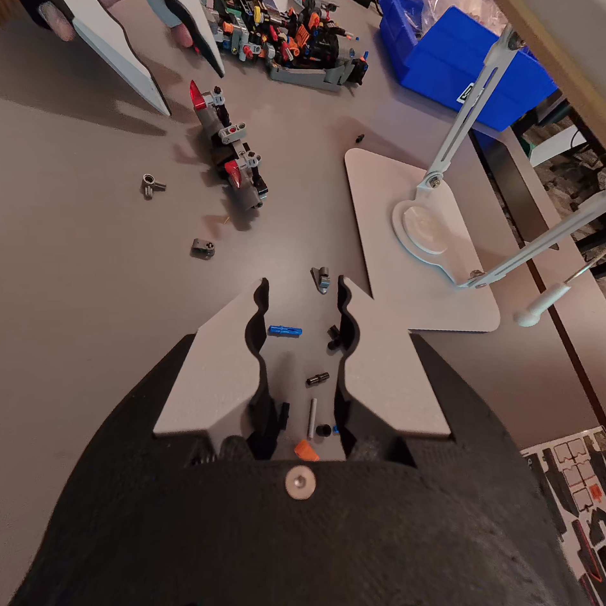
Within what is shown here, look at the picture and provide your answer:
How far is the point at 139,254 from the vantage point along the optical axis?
17.3 centimetres

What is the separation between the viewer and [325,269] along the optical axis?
0.708 feet

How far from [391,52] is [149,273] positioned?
568 mm

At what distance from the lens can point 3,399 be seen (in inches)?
4.84

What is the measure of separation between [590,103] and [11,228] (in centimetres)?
32.6

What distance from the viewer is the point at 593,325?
14.22 inches

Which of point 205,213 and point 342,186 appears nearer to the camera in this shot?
point 205,213

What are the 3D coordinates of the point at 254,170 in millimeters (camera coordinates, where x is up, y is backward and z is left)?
(99, -193, 37)

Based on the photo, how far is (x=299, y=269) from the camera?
0.22 meters

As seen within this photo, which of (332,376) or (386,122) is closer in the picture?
(332,376)

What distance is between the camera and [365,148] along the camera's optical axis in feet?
1.07

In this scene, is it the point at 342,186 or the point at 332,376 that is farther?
the point at 342,186

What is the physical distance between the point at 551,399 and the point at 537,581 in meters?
0.32

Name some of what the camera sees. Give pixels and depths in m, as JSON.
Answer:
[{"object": "grey axle", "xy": [313, 416], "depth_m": 0.169}, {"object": "blue bin", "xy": [462, 64], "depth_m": 0.409}, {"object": "black pin", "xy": [317, 378], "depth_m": 0.179}, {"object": "sticker sheet", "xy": [576, 503], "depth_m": 0.225}, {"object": "blue pin", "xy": [285, 329], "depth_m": 0.184}, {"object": "grey connector", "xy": [321, 278], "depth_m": 0.212}]

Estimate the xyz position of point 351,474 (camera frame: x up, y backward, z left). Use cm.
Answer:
(-3.4, -5.0, -1.0)

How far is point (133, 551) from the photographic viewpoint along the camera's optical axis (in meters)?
0.04

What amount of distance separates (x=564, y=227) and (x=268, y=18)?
345 mm

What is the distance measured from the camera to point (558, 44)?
0.15 meters
